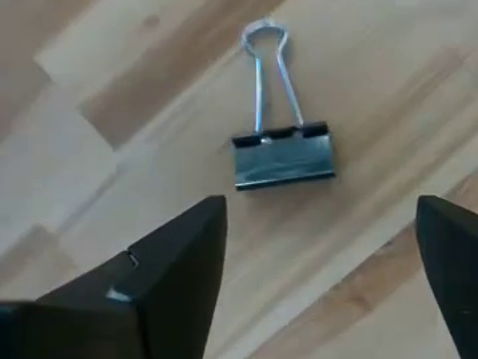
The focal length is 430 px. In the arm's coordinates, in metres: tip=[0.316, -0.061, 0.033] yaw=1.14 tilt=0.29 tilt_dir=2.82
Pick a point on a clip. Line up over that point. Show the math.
Clip: pixel (282, 152)
Where the gripper would land: (323, 185)
Error right in the picture ~ -0.015 m
Error up in the picture ~ 0.013 m
Picture right, in the arm's axes = (cos(yaw), sin(yaw)) = (cos(1.14), sin(1.14)) = (0.418, 0.909)
Picture up, in the arm's axes = (-sin(yaw), cos(yaw)) = (-0.909, 0.418)
Move = error right * picture right + error up * picture up = -0.015 * (0.418, 0.909) + 0.013 * (-0.909, 0.418) = (-0.018, -0.008) m
Target = tip + move = (0.316, -0.061) + (-0.018, -0.008) = (0.298, -0.069) m
Length of the move = sqrt((-0.018)**2 + (-0.008)**2) = 0.01970 m
Already lined up (within 0.02 m)? 0.01970 < 0.02, so yes
